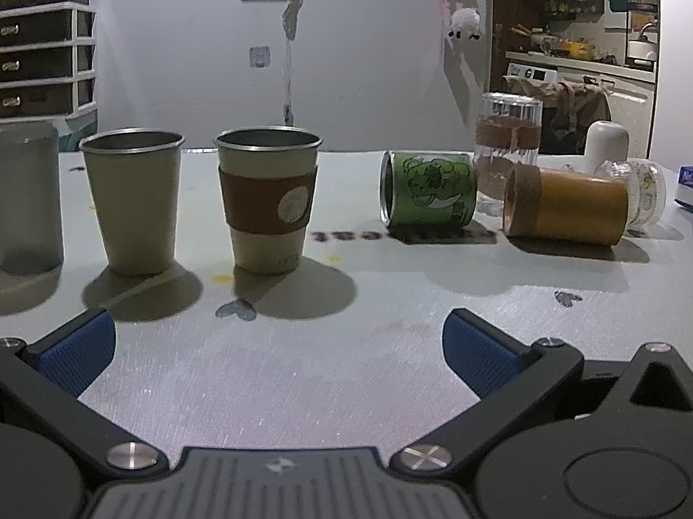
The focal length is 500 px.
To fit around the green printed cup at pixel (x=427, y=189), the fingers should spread 67 millimetres.
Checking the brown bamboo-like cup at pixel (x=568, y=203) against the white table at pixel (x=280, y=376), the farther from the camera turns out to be the brown bamboo-like cup.
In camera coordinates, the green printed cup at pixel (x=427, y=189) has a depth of 439 millimetres.
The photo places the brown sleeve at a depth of 354 millimetres.
